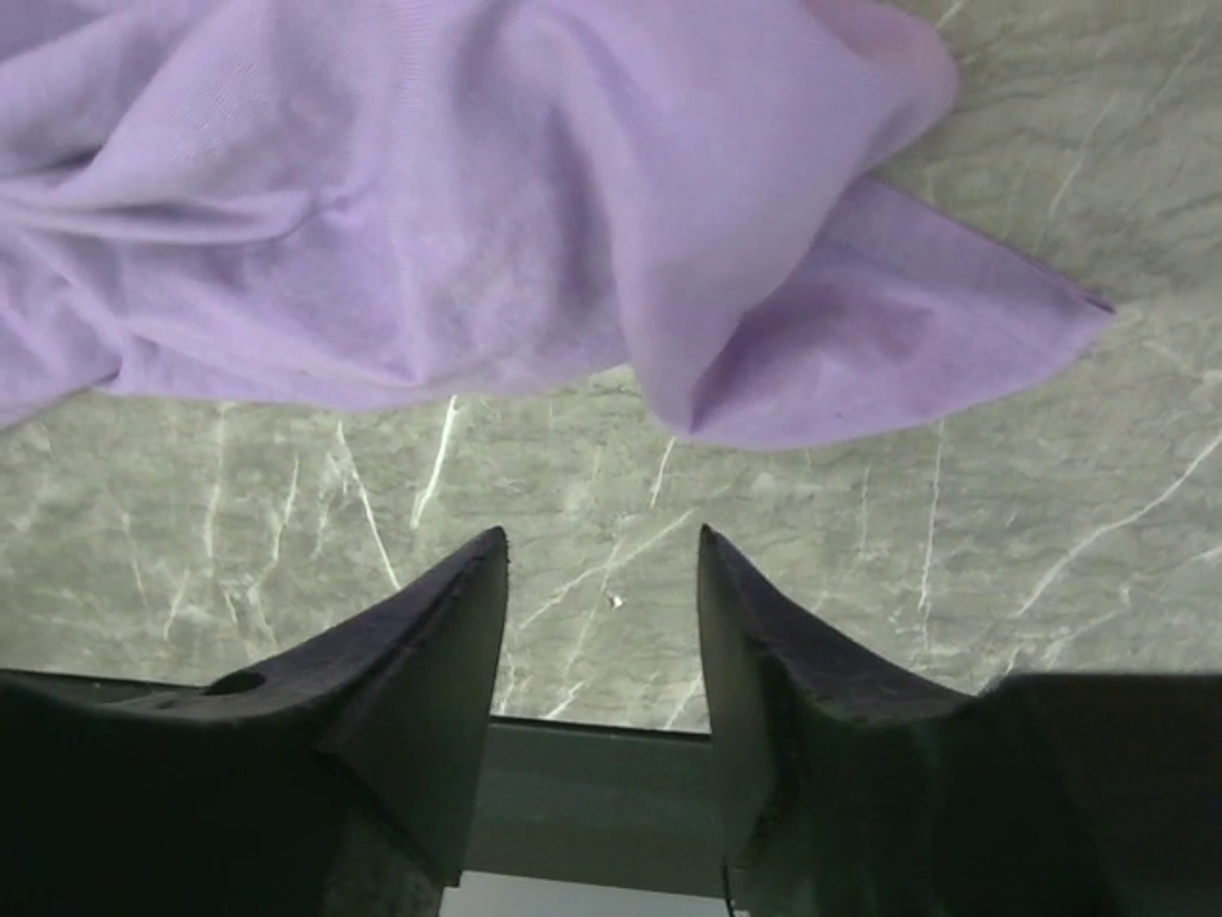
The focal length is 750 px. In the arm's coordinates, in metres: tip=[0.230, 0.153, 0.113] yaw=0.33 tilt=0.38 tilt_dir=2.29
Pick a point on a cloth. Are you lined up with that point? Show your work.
Cloth: at (350, 205)
Where the gripper would land: (641, 415)
Error right in the image ≈ -0.085 m
Error up in the image ≈ 0.047 m
Image right, in the arm's axes = (cos(yaw), sin(yaw)) = (cos(0.33), sin(0.33)) = (0.946, 0.324)
Image up, in the arm's axes = (-sin(yaw), cos(yaw)) = (-0.324, 0.946)
Move = error right × image right + error up × image up = -0.085 × (0.946, 0.324) + 0.047 × (-0.324, 0.946) = (-0.096, 0.017) m
Target = tip + move = (0.230, 0.153) + (-0.096, 0.017) = (0.134, 0.170) m
Length of the move = √((-0.096)² + 0.017²) = 0.097 m
Lined up (within 0.02 m)? 0.097 ≥ 0.02, so no
